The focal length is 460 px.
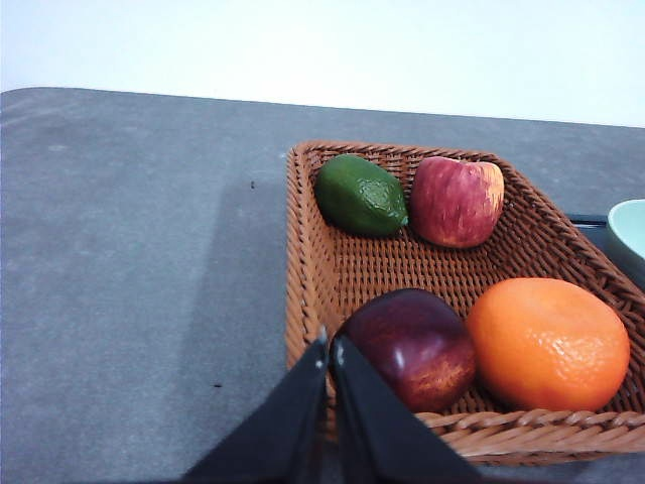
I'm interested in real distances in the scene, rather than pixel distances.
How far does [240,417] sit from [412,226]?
20.7 centimetres

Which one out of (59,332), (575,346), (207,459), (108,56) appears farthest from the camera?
(108,56)

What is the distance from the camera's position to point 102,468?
0.689 feet

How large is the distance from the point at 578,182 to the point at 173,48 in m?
0.564

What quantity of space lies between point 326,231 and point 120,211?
18.3 centimetres

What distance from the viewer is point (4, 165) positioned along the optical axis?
44.8cm

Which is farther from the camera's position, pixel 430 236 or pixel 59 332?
pixel 430 236

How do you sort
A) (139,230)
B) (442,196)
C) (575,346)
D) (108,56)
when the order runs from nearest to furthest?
(575,346), (442,196), (139,230), (108,56)

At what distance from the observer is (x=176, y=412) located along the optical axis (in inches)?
9.37

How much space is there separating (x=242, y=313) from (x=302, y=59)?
481 millimetres

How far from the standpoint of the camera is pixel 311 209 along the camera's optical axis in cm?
33.2

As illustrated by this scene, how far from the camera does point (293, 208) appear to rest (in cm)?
30.0

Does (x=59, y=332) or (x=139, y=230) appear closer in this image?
(x=59, y=332)

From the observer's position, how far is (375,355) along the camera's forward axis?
200 millimetres

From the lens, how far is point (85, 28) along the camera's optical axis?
0.622 m

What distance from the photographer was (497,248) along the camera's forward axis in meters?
0.367

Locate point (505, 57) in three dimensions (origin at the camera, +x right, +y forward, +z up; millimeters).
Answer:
(257, 697, 277)

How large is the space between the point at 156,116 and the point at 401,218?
0.407 metres

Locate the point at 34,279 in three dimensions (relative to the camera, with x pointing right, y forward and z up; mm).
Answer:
(-205, 313, -26)

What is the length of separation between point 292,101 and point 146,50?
21.3 centimetres

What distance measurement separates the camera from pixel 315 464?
3.77 inches

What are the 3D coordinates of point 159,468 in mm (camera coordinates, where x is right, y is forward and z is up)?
(-81, 213, -105)

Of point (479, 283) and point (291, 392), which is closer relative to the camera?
point (291, 392)
